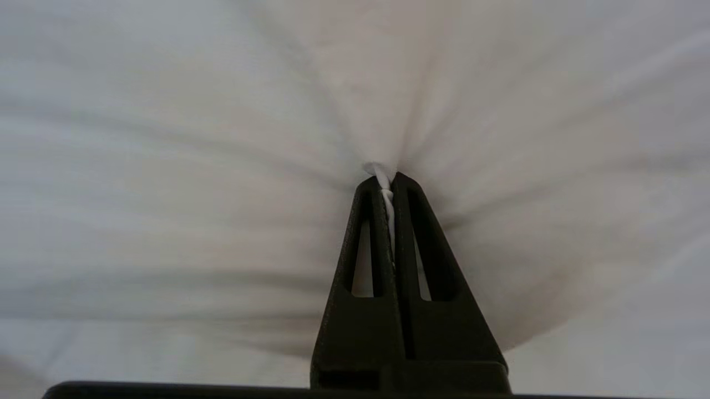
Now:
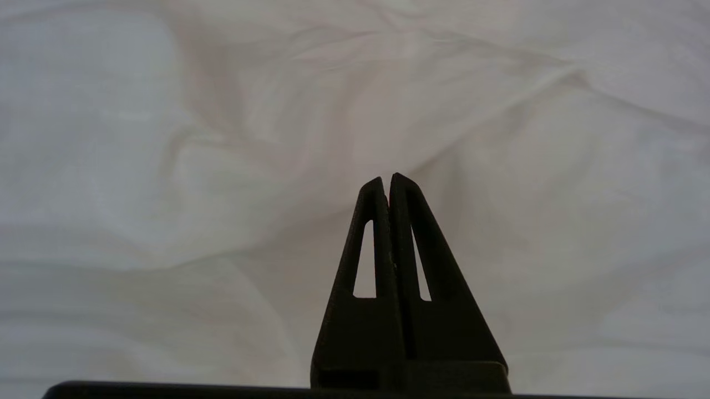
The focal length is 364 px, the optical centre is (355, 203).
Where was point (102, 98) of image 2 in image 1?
out of view
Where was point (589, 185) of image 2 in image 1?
out of view
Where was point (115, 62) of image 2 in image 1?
out of view
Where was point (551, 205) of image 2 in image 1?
out of view
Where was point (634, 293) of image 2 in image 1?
out of view
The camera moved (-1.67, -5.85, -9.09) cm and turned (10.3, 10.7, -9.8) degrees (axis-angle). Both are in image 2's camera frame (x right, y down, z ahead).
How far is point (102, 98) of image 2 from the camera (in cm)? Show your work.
In image 1: out of view, so can't triangulate
Estimated depth ≈ 16.9 cm
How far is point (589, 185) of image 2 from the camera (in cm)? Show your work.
In image 1: out of view, so can't triangulate
Estimated depth ≈ 20.9 cm
